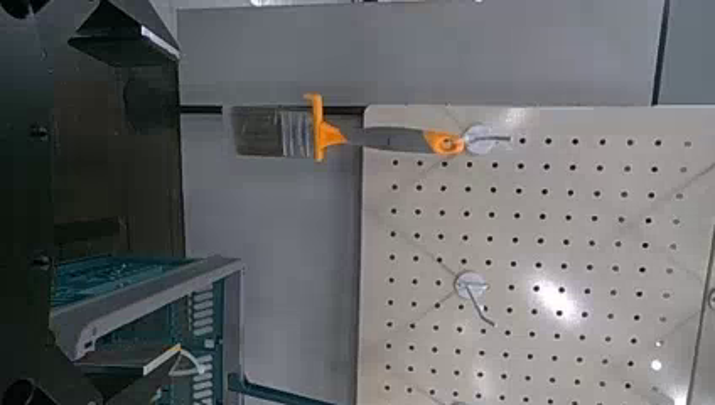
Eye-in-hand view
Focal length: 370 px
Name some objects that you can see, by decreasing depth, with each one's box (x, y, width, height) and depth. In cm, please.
- metal pegboard hook: [455, 272, 41, 55], 44.0 cm
- white pegboard: [358, 106, 357, 299], 42.8 cm

